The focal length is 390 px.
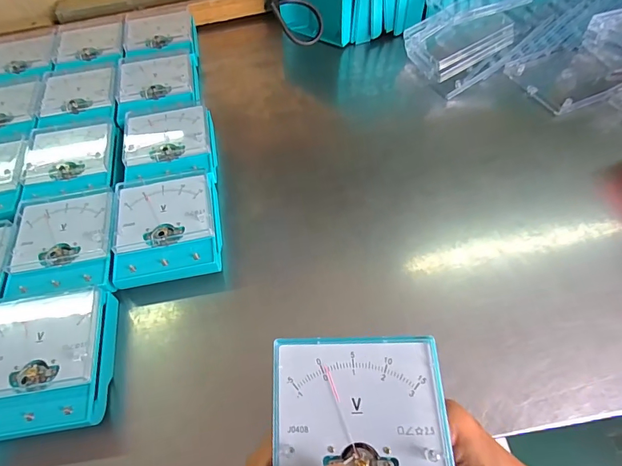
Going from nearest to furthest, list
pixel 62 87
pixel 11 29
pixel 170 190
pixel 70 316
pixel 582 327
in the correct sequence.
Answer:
pixel 70 316
pixel 582 327
pixel 170 190
pixel 62 87
pixel 11 29

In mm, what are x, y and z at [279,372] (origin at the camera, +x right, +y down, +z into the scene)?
(-21, 88, 244)

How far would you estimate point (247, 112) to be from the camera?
513 mm

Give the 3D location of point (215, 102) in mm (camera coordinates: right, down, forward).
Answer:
(-130, -174, 521)

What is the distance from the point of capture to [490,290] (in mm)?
367

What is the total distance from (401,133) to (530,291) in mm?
224

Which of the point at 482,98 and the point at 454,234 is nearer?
the point at 454,234

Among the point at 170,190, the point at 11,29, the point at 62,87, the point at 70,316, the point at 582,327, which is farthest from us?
the point at 11,29

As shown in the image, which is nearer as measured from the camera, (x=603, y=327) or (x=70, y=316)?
(x=70, y=316)

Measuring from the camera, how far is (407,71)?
0.555 m

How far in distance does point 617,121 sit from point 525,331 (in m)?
0.304

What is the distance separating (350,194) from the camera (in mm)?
434

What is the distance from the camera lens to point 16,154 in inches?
16.71

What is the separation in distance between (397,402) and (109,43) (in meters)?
0.597

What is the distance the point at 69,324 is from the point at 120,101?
0.296 m

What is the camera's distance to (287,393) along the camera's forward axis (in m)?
0.240

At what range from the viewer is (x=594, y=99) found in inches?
19.66

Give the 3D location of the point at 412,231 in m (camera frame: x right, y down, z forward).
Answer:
(0.099, -0.001, 0.408)

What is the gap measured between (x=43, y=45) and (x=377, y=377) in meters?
0.647

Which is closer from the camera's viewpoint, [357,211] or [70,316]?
[70,316]

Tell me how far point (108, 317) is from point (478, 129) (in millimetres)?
445

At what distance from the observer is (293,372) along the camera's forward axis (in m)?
0.245

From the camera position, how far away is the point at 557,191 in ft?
1.412
